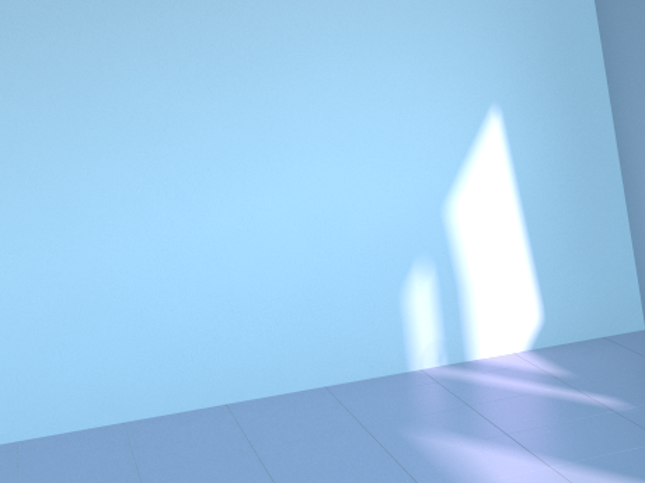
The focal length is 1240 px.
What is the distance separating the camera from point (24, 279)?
15.2 feet

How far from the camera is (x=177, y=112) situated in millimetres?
4689

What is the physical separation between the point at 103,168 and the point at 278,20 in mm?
878

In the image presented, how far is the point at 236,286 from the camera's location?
477 cm

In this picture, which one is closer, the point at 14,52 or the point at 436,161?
the point at 14,52

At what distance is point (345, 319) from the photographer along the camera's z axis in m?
4.86

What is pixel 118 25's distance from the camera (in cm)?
464

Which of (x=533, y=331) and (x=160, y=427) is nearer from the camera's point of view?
(x=160, y=427)

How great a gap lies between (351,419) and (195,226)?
94cm

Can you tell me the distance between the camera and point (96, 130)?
4.63 metres

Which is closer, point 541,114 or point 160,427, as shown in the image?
point 160,427

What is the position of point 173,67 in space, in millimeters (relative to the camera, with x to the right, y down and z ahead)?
(-562, -656, 4687)

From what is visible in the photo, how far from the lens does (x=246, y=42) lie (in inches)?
187

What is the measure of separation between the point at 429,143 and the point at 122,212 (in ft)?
4.02

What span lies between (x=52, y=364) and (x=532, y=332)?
1877mm

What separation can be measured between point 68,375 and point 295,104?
4.37 ft

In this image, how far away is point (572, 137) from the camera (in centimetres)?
504

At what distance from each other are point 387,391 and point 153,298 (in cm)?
95

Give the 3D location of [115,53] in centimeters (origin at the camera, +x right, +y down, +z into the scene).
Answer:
(-77, -70, 464)

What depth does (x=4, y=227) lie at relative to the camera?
4.58m

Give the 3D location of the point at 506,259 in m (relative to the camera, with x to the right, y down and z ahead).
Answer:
(0.74, 0.07, 4.97)
